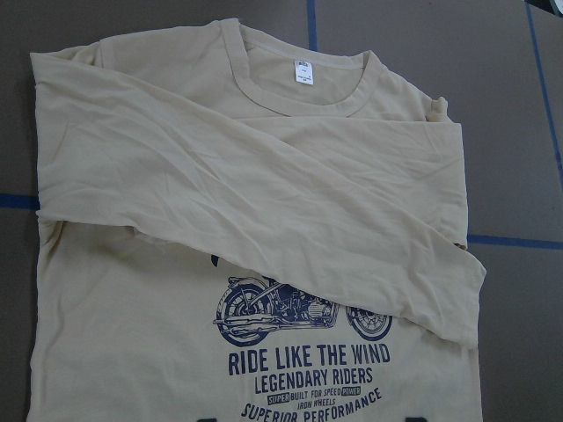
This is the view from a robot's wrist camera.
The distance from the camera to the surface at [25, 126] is 30.4 cm.
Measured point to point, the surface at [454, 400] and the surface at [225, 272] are 26.4 cm apart.
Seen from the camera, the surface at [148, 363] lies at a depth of 29.8 cm.
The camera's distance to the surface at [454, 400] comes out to 40.4 cm.
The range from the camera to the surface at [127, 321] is 29.9 cm.
